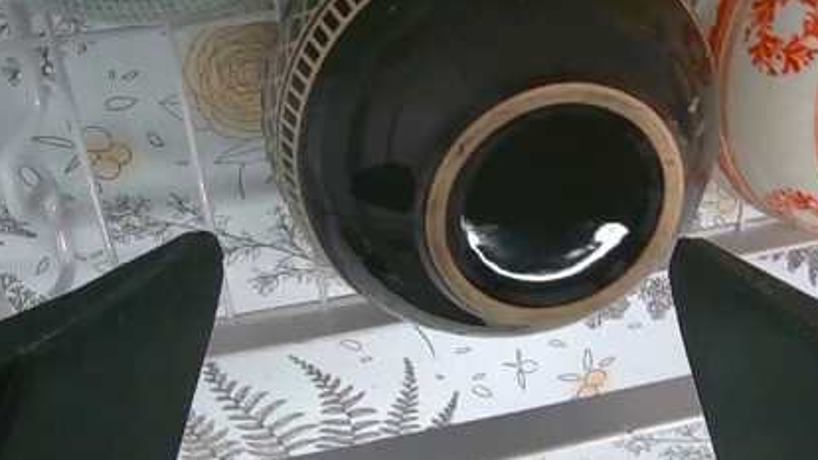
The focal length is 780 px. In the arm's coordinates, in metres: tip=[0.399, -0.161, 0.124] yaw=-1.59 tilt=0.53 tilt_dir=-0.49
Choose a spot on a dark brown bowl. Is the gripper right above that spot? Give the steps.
Dark brown bowl: pixel (496, 101)
Where the gripper would land: (443, 252)
Offset right in the picture ≈ 0.009 m
Offset up in the picture ≈ 0.030 m
Picture right, in the arm's axes = (cos(yaw), sin(yaw)) = (cos(-1.59), sin(-1.59)) = (-0.019, -1.000)
Picture up, in the arm's axes = (-sin(yaw), cos(yaw)) = (1.000, -0.019)
Move = offset right × picture right + offset up × picture up = 0.009 × (-0.019, -1.000) + 0.030 × (1.000, -0.019) = (0.030, -0.010) m
New position = tip + move = (0.399, -0.161) + (0.030, -0.010) = (0.429, -0.171) m
Length of the move = √(0.030² + (-0.010)²) = 0.032 m
Lined up (within 0.02 m)? 0.032 ≥ 0.02, so no
